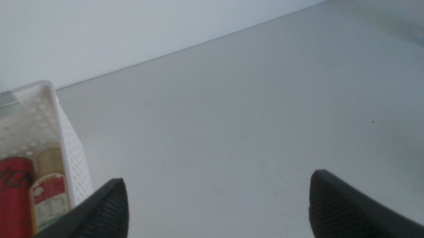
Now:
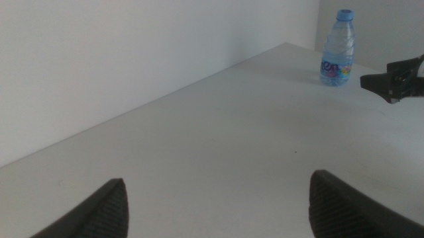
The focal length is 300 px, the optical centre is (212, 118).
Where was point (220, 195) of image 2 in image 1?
[292, 150]
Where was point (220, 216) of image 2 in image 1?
[289, 170]
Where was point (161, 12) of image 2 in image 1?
out of view
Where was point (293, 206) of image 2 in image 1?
[361, 178]
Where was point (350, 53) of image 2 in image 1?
out of view
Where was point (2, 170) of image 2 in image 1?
[98, 79]
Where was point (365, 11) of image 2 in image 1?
out of view
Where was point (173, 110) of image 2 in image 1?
[255, 46]
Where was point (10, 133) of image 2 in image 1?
[107, 49]
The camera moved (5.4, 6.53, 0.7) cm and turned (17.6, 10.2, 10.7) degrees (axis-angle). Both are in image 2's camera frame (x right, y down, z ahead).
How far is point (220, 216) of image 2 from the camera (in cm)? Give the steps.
Same point in image 1: (289, 170)
Lens distortion: small
Corrected for the turn = (289, 170) rotated by (-17.6, -10.2, -10.7) degrees = (256, 258)
Parallax in y = 258 - 216 = 42 px
Pixels from centre = 258 - 118 = 140 px
Depth = (focal length * move down - pixels from centre * move ahead) / parallax = (300 * 6.53 - 140 * 0.7) / 42 = (1959 - 98) / 42 = 1861 / 42 = 44.3 cm
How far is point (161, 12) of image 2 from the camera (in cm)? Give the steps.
Same point in image 1: out of view, so can't triangulate
Depth by eye: about 64.4 cm
